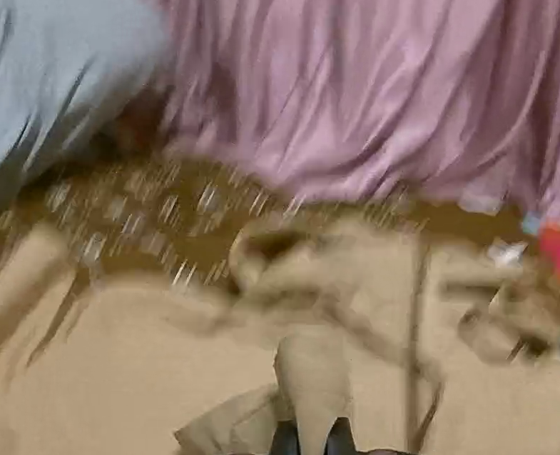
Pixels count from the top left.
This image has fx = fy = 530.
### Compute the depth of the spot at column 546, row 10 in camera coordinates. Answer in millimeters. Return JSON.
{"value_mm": 967}

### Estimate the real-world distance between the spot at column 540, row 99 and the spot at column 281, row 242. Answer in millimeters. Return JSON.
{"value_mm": 895}

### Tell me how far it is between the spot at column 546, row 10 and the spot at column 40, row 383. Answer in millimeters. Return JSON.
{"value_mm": 1130}

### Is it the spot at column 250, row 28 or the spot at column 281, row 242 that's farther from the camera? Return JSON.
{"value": "spot at column 250, row 28"}

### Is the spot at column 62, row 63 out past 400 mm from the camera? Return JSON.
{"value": true}

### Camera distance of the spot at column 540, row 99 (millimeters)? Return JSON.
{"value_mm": 1074}

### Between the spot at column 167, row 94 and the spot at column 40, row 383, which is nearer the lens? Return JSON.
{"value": "spot at column 40, row 383"}

